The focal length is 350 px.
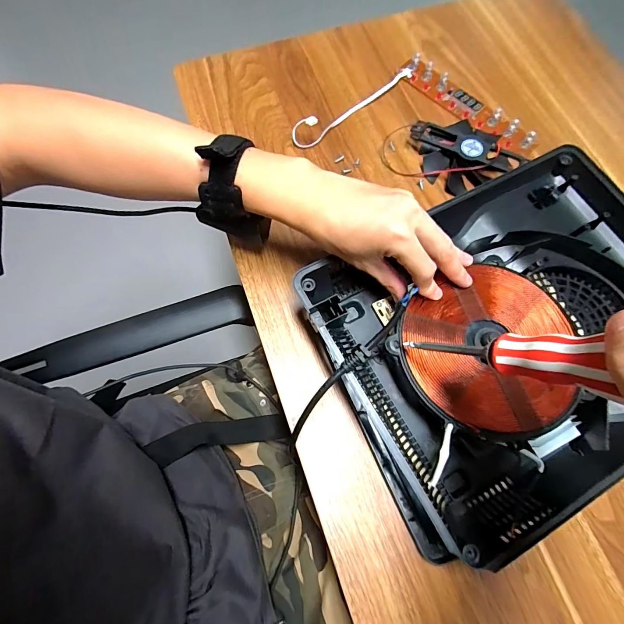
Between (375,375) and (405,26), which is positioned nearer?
(375,375)

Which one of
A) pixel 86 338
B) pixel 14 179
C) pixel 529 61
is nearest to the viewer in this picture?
pixel 14 179

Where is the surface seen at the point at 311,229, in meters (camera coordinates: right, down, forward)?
(-0.001, -0.067, 0.290)

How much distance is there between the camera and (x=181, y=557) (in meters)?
0.317

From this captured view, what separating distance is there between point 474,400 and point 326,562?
0.278 m

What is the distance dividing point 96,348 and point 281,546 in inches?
13.23

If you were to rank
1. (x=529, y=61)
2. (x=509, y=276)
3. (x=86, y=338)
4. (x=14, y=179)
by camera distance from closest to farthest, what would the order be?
(x=14, y=179)
(x=509, y=276)
(x=86, y=338)
(x=529, y=61)

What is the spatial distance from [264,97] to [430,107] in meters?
0.220

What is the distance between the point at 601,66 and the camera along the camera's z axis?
1.720 feet

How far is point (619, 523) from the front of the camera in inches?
12.30

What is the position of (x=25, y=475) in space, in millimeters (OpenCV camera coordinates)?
(-210, 120, 241)

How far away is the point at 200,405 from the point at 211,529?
150mm

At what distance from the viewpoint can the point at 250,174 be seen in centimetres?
28.0

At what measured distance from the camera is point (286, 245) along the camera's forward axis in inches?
15.64

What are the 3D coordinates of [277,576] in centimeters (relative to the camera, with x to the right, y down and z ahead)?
(-4.1, 30.7, 38.8)

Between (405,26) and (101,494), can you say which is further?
(405,26)

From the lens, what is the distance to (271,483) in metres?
0.414

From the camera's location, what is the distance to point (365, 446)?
1.060ft

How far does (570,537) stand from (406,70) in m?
0.561

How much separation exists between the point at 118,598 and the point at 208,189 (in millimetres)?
335

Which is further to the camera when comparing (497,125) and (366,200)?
(497,125)

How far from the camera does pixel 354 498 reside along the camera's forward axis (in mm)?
305

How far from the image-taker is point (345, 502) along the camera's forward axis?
0.303 meters
